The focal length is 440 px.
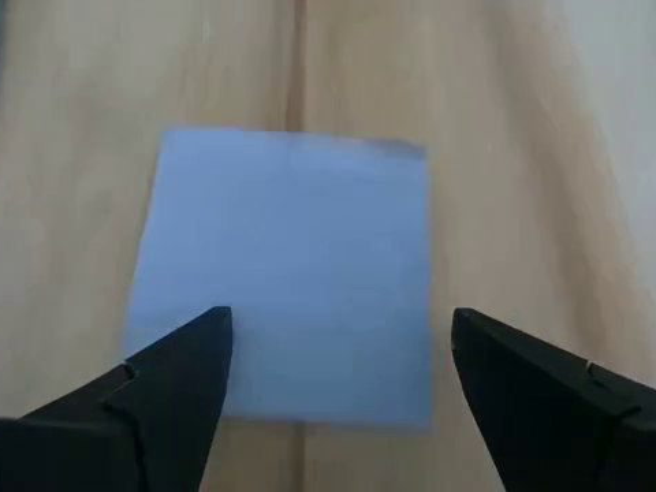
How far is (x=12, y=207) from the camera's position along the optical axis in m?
0.13

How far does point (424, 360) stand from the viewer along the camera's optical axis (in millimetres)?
120

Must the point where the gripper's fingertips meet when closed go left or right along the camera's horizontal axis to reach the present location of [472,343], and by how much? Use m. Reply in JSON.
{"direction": "right", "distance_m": 0.026}

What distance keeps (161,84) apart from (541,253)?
141 mm

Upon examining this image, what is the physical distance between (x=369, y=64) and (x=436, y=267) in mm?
82

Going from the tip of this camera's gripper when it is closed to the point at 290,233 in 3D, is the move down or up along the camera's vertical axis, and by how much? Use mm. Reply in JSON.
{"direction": "up", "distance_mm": 23}

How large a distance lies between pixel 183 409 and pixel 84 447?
0.03 meters

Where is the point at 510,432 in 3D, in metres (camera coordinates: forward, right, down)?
(0.083, 0.034, 0.035)

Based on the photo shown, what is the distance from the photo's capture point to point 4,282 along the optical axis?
12.4 centimetres

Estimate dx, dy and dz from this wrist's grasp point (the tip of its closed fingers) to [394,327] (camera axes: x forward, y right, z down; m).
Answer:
(0.012, 0.013, 0.003)

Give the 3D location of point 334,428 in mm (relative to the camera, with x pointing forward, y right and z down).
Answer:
(112, 1, 46)

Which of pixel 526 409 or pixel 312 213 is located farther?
pixel 312 213

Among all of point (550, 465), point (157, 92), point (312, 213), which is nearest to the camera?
point (550, 465)

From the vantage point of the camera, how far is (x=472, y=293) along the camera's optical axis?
131 millimetres

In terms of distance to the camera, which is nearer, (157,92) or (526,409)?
(526,409)

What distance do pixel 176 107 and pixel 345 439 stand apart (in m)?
0.12

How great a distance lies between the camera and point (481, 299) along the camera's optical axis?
0.13m

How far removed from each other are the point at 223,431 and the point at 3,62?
156 millimetres

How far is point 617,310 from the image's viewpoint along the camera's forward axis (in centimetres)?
13.2

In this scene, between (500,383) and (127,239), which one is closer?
(500,383)

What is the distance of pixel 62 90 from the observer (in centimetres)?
15.4

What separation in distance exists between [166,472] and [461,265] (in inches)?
3.88

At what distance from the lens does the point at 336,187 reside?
13.5cm

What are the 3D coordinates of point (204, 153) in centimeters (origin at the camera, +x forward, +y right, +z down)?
(13.8, -3.9, -2.9)

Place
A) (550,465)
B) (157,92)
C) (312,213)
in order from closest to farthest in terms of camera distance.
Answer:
(550,465), (312,213), (157,92)

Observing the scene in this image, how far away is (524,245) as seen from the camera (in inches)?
5.46

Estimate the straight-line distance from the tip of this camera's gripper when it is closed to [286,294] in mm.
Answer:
22
